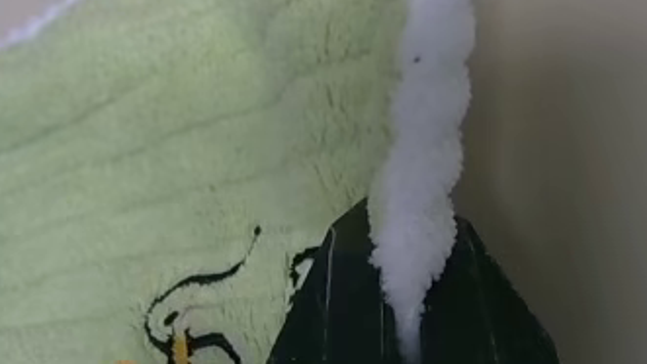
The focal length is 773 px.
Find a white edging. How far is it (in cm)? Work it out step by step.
Position in the image: (433, 146)
Endpoints: (397, 80), (469, 88)
Apparent size = sqrt((469 - 397)**2 + (88 - 80)**2) = 72 px
Actual size ~ 1.1 cm
Distance = focal length * actual size / apparent size = 773 * 1.1 / 72 = 11.8 cm
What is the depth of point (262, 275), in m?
0.145
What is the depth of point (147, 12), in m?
0.171
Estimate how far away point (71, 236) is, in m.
0.177
